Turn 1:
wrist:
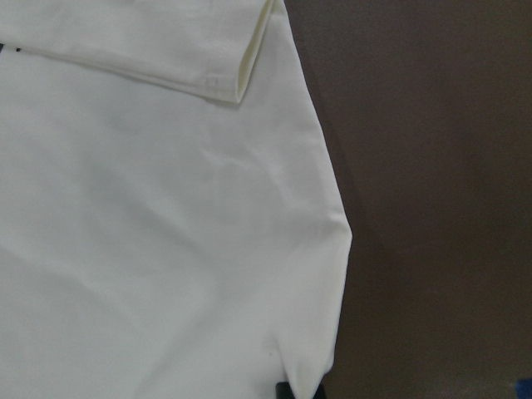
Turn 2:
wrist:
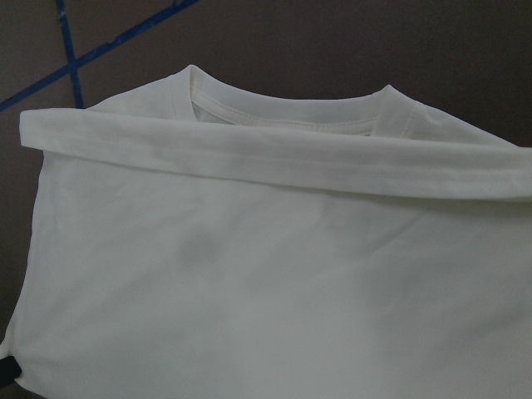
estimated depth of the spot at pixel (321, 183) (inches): 11.3
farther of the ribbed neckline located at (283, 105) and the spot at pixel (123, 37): spot at pixel (123, 37)
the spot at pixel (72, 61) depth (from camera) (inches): 15.0
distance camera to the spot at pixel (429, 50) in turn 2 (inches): 10.4
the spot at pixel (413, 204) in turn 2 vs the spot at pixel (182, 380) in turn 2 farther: spot at pixel (182, 380) in turn 2
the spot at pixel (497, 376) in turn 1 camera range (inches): 7.5
